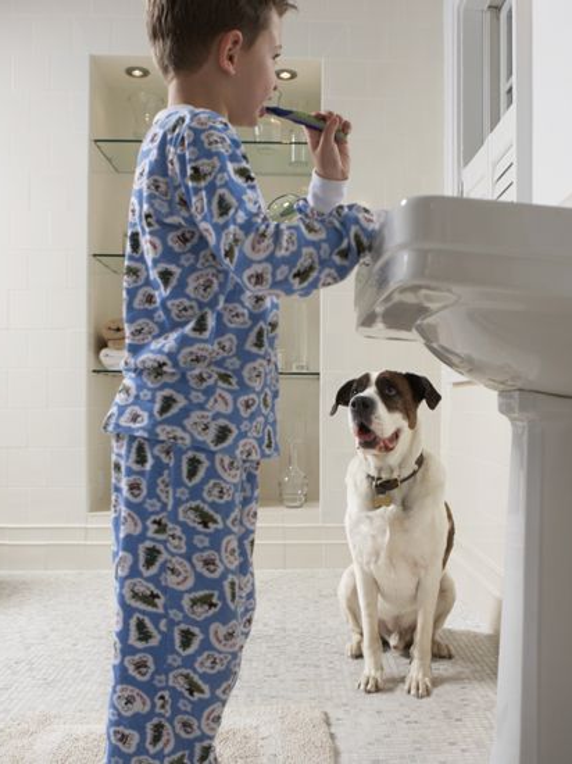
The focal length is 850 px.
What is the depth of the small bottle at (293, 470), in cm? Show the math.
Edge pixels: (294, 440), (294, 508)
Actual size ≈ 27.4 cm
Size in the image = 508 - 440 = 68 px
Depth = focal length * actual size / size in the image = 850 * 27.4 / 68 = 342.5 cm
